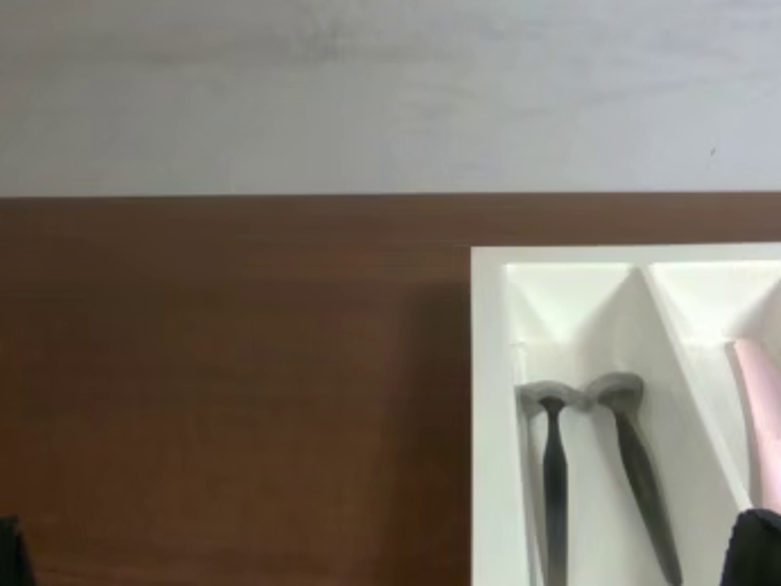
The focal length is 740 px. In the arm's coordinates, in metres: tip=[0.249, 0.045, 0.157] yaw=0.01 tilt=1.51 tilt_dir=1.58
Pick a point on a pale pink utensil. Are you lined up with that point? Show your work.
Pale pink utensil: at (775, 412)
Going straight down, the gripper lands: below the picture
Error right in the picture ~ 0.180 m
Error up in the picture ~ 0.209 m
Picture right, in the arm's axes = (cos(yaw), sin(yaw)) = (cos(0.01), sin(0.01)) = (1.000, 0.010)
Picture up, in the arm's axes = (-sin(yaw), cos(yaw)) = (-0.010, 1.000)
Move = error right * picture right + error up * picture up = 0.180 * (1.000, 0.010) + 0.209 * (-0.010, 1.000) = (0.178, 0.211) m
New position = tip + move = (0.249, 0.045) + (0.178, 0.211) = (0.427, 0.256) m
Length of the move = sqrt(0.178**2 + 0.211**2) = 0.276 m
Lined up (within 0.02 m)? 0.276 >= 0.02, so no
